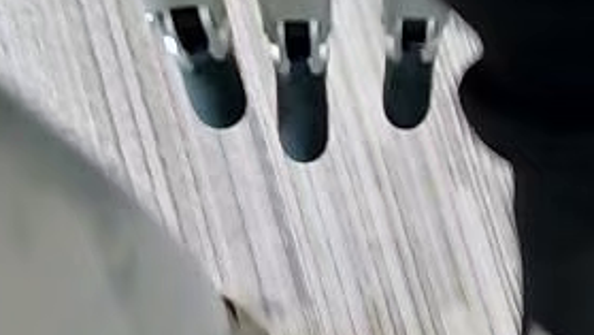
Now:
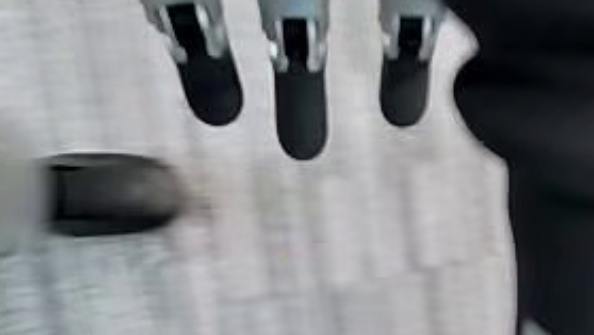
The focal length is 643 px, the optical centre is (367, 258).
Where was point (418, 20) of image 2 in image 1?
on the gripper
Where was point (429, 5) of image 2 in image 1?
on the gripper
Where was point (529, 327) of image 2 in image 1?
on the gripper
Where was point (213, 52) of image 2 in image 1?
on the gripper
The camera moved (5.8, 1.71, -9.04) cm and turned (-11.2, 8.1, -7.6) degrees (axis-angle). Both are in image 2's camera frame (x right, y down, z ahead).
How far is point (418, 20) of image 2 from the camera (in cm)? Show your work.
Match in image 1: it moves with the camera, so can't triangulate
Depth by eye: about 14.6 cm
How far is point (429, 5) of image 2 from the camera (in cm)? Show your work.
Match in image 1: it moves with the camera, so can't triangulate
Depth by eye: about 13.8 cm
